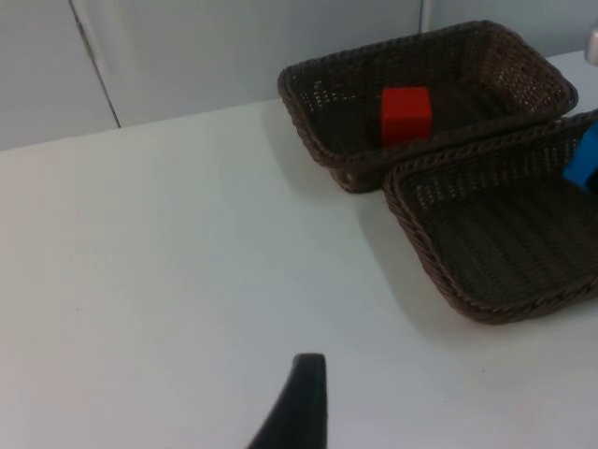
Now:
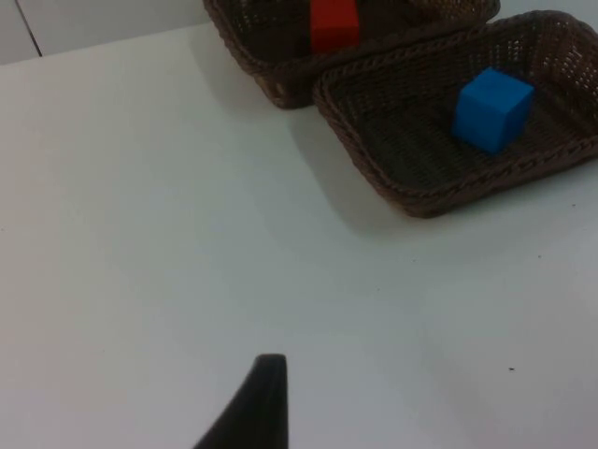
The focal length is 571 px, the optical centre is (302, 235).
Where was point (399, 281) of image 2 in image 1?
[468, 394]
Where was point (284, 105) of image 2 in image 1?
[352, 190]
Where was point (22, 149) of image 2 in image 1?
[101, 226]
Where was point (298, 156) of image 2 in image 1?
[365, 246]
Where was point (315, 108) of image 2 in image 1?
[384, 196]
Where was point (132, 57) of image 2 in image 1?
[206, 133]
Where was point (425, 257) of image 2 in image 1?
[496, 368]
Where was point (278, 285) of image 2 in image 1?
[343, 389]
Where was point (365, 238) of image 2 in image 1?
[433, 341]
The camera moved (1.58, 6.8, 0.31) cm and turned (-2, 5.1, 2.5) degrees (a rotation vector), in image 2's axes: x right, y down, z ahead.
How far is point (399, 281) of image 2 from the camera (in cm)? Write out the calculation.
Same point in image 1: (468, 394)
Lens distortion: small
Corrected for the turn = (468, 394) rotated by (2, -5.1, -2.5) degrees = (419, 363)
Disparity in y = 363 − 281 = 82 px
Pixels from centre = 363 − 235 = 128 px
Depth = (focal length × move down − pixels from centre × move ahead) ÷ disparity = (571 × 6.8 − 128 × 0.31) ÷ 82 = (3882.8 − 39.68) ÷ 82 = 3843.12 ÷ 82 = 46.9 cm
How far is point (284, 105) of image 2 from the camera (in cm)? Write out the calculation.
Same point in image 1: (352, 190)
Lens distortion: small
Corrected for the turn = (352, 190) rotated by (2, -5.1, -2.5) degrees = (299, 169)
Disparity in y = 169 − 105 = 64 px
Pixels from centre = 169 − 235 = -66 px
Depth = (focal length × move down − pixels from centre × move ahead) ÷ disparity = (571 × 6.8 − (-66) × 0.31) ÷ 64 = (3882.8 − (-20.46)) ÷ 64 = 3903.26 ÷ 64 = 61.0 cm
